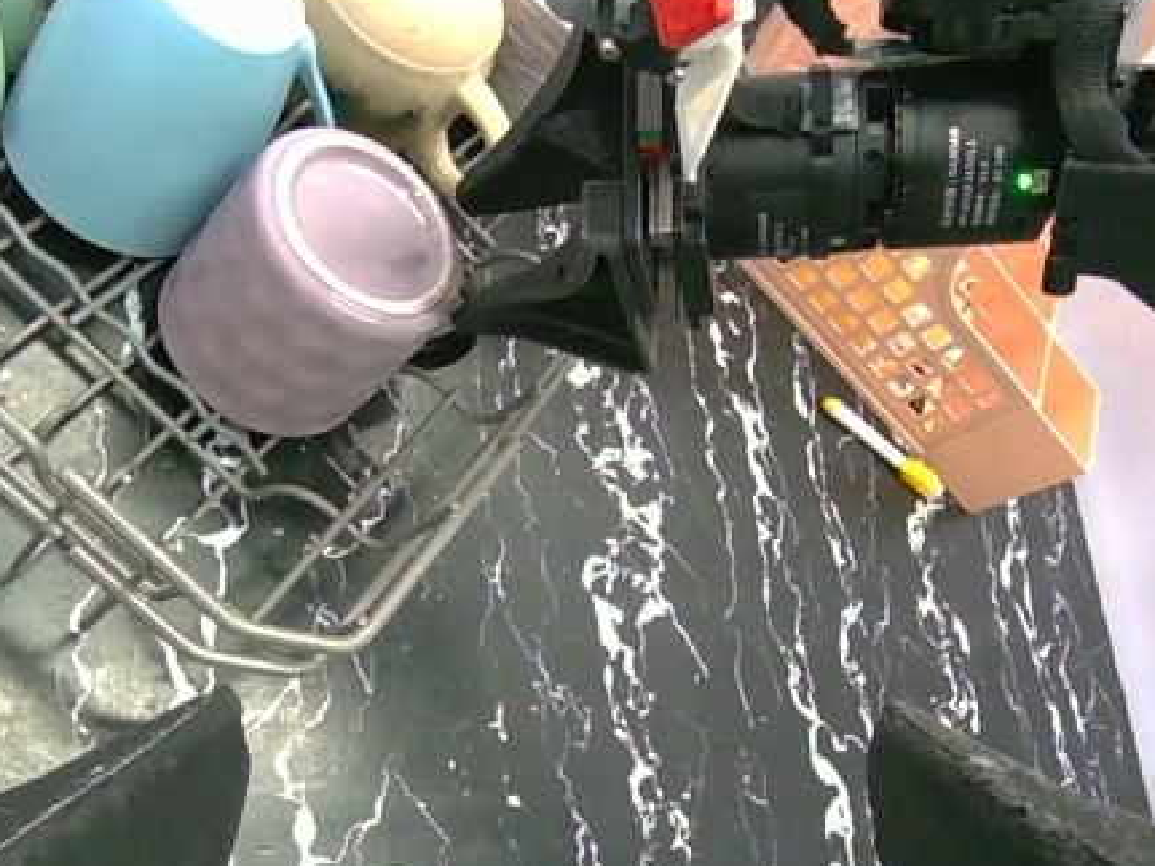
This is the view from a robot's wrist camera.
**Question:** Moving the mug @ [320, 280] away from the photo's centre by pushing: which side is the pusher on, right or left?
**Answer:** Right.

**Question:** To centre the mug in the shot, which way should the camera pan, right or left?
**Answer:** Left.

**Question:** After a vertical flip of this frame, where would the light blue cup appear: left or right?
**Answer:** Left.

**Question:** After a quarter turn clockwise of the image, which of the mug or the light blue cup lies closer to the left edge?
**Answer:** The mug.

